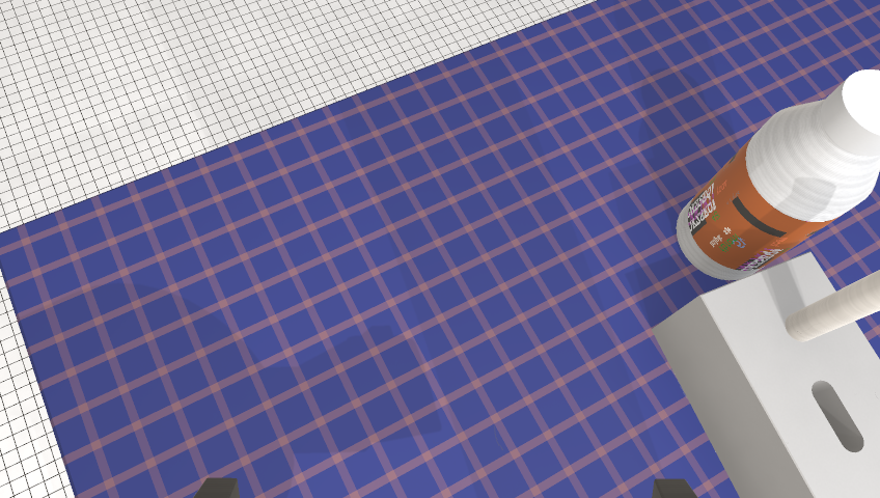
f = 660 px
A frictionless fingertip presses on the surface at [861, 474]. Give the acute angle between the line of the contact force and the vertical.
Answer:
Approximately 0 deg
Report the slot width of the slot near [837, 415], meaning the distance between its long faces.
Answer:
Approximately 0.010 m
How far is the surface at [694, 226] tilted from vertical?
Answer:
Approximately 0 deg
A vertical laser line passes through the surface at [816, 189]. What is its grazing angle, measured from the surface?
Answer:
Approximately 26 deg
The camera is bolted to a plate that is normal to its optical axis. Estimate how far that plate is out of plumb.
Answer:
Approximately 67 deg
